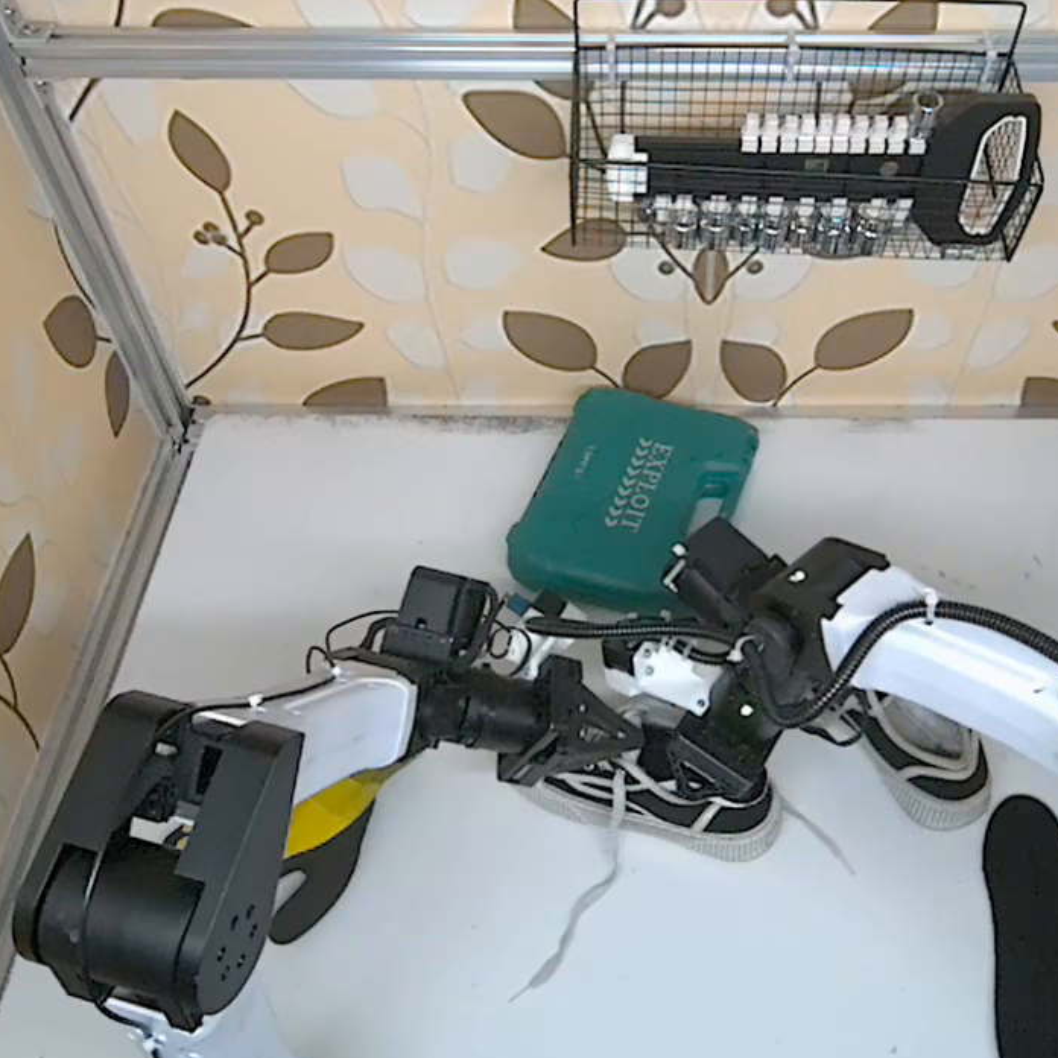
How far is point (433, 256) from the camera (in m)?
1.109
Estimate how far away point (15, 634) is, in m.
0.987
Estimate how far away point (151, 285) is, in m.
1.144
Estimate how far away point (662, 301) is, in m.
1.147
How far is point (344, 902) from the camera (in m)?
0.896
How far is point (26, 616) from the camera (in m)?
1.006
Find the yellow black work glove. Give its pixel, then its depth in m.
(324, 838), 0.898 m
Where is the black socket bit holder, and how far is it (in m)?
(969, 167), 0.853 m
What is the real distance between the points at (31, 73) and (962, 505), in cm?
94.7
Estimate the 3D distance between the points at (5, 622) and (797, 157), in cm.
76.3
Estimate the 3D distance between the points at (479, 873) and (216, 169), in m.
0.680
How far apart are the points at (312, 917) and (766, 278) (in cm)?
72.3
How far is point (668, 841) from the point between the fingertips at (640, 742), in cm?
8.4
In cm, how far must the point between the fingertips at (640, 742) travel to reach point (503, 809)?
13.5
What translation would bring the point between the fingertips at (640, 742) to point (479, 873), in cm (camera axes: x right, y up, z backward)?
-13.1, -11.1, -2.4
